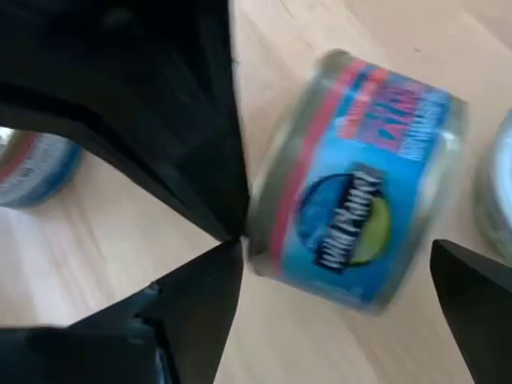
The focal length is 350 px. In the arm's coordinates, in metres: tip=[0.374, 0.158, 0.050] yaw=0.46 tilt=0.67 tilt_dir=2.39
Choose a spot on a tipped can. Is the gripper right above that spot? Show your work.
Tipped can: at (354, 176)
Where the gripper would land: (340, 252)
Offset right in the picture: about 0.008 m
Offset up in the picture: about 0.016 m
Picture right, in the arm's axes = (cos(yaw), sin(yaw)) = (cos(0.46), sin(0.46)) = (0.896, 0.444)
Picture up, in the arm's axes = (-sin(yaw), cos(yaw)) = (-0.444, 0.896)
Move = offset right * picture right + offset up * picture up = 0.008 * (0.896, 0.444) + 0.016 * (-0.444, 0.896) = (0.000, 0.018) m
Target = tip + move = (0.374, 0.158) + (0.000, 0.018) = (0.374, 0.176) m
Distance to move = sqrt(0.000^2 + 0.018^2) = 0.018 m
Lined up (within 0.02 m)? 0.018 < 0.02, so yes
